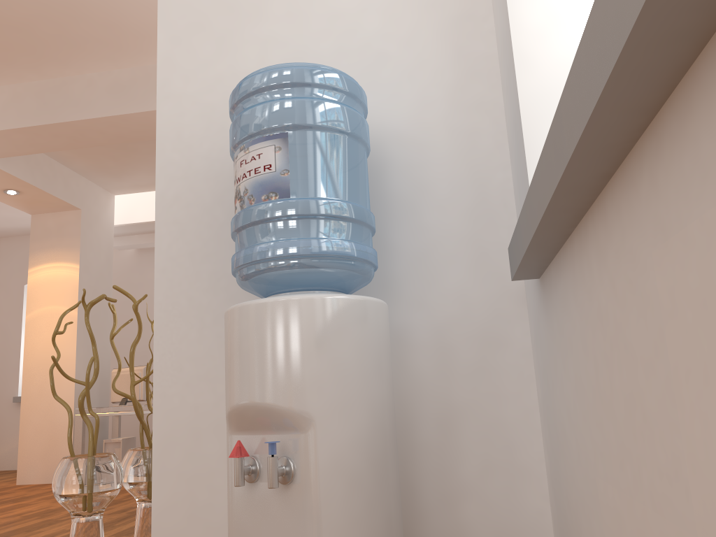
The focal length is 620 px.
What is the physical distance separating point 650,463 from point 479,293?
1054mm

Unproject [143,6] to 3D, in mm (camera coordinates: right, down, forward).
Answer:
(-1473, -1800, 4262)

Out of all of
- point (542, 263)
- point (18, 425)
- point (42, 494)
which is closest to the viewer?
point (542, 263)

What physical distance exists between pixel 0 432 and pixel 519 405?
918 centimetres

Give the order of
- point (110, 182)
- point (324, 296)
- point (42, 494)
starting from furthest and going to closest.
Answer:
1. point (110, 182)
2. point (42, 494)
3. point (324, 296)

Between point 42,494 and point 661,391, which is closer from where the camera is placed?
point 661,391

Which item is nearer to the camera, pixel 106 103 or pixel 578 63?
pixel 578 63

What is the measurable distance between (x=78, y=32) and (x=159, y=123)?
10.1 ft

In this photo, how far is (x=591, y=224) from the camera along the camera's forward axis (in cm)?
92

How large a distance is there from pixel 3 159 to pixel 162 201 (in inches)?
191

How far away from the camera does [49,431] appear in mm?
6638

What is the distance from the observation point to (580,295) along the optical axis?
1.04 m

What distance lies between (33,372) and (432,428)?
636cm

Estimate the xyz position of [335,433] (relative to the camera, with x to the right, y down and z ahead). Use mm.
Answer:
(-47, 354, 1329)

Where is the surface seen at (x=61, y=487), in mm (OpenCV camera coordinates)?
(-870, 643, 1818)

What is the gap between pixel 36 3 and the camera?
4169 mm

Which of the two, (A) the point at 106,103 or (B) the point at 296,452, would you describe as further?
(A) the point at 106,103

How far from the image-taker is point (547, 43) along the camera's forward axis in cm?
157

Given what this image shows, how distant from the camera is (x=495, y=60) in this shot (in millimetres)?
1913

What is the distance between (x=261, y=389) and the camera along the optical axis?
1.36 meters

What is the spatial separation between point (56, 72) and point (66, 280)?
2734mm

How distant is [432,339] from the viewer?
1.77 meters

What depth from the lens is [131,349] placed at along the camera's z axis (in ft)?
7.07
